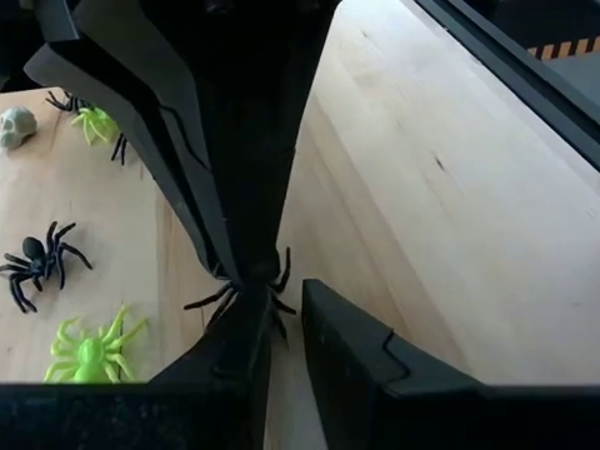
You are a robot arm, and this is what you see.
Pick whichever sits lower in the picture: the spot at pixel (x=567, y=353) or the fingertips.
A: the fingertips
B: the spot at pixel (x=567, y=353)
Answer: B: the spot at pixel (x=567, y=353)
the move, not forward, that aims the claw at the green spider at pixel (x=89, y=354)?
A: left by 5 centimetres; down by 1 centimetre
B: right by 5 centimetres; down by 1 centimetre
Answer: A: left by 5 centimetres; down by 1 centimetre
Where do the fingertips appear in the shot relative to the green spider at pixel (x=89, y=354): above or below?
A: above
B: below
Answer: A: above
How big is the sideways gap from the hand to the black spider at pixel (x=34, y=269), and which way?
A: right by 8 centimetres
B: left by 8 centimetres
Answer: B: left by 8 centimetres
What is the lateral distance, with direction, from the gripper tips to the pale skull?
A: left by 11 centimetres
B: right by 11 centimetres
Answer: A: left by 11 centimetres
